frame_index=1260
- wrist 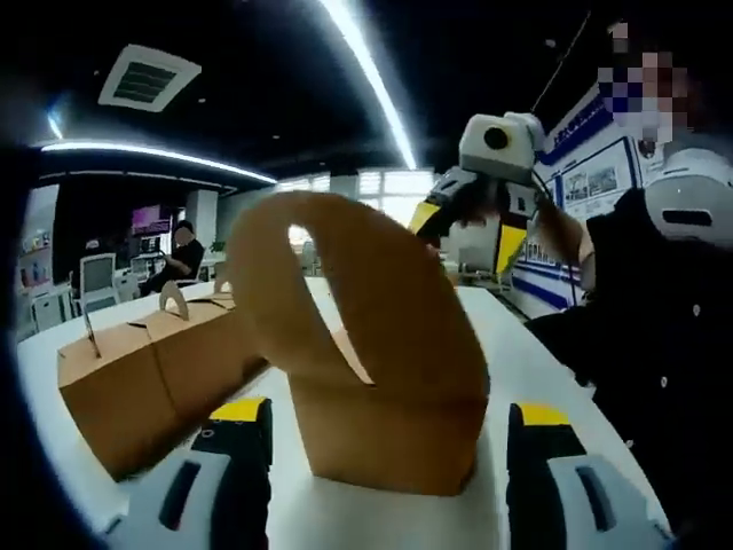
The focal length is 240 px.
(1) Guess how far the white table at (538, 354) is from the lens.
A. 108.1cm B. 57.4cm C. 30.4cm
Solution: C
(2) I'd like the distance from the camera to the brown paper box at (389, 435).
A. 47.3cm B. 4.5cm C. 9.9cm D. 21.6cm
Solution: C
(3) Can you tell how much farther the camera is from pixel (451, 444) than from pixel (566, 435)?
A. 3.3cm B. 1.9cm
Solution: A
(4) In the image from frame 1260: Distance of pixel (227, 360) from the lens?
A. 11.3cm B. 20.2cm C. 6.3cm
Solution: B
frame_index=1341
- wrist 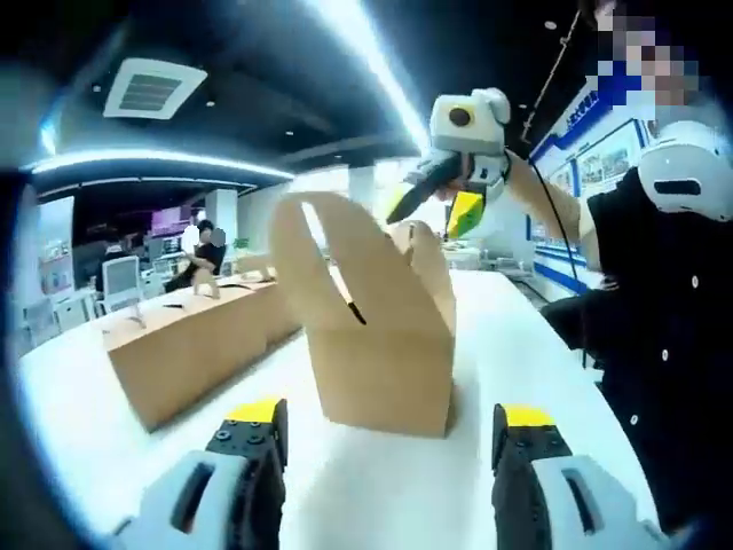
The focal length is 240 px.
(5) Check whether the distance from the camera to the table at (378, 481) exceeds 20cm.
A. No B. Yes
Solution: A
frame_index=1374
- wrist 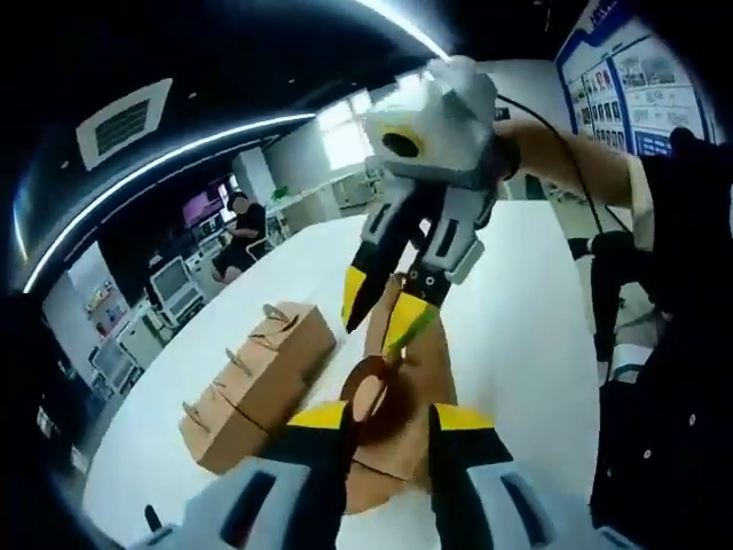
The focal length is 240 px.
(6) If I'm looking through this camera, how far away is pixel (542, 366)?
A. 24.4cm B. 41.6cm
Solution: A
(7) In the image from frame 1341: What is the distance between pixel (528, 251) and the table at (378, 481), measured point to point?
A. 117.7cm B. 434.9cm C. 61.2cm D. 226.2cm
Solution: B
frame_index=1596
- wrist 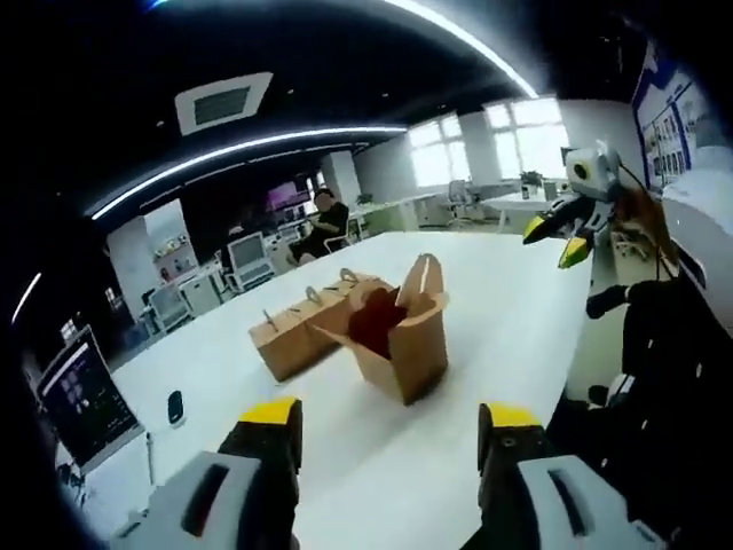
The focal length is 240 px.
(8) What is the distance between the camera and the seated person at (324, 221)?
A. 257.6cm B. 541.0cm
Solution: A
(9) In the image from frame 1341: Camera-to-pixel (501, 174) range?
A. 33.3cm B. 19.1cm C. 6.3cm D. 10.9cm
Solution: B
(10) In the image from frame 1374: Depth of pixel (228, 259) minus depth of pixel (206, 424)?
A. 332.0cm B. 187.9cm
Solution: B
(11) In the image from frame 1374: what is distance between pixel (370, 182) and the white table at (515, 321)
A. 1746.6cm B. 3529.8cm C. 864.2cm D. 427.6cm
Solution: D
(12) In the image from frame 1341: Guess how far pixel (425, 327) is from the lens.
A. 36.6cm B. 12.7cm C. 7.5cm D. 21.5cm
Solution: B
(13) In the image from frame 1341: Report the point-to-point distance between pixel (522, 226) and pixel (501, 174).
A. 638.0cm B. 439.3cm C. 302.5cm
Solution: B
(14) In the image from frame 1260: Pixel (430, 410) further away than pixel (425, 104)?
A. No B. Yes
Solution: A
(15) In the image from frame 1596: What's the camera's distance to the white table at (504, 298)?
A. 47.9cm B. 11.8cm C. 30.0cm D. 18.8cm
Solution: A
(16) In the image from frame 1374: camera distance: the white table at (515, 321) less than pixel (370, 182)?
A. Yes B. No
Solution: A
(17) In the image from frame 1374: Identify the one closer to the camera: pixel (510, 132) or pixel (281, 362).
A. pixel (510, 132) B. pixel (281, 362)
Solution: A
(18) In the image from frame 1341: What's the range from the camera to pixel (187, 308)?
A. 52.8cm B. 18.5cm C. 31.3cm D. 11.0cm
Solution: B
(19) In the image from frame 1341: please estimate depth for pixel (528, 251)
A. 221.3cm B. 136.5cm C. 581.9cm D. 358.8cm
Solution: D
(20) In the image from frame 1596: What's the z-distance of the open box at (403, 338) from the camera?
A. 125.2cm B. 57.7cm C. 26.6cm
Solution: C
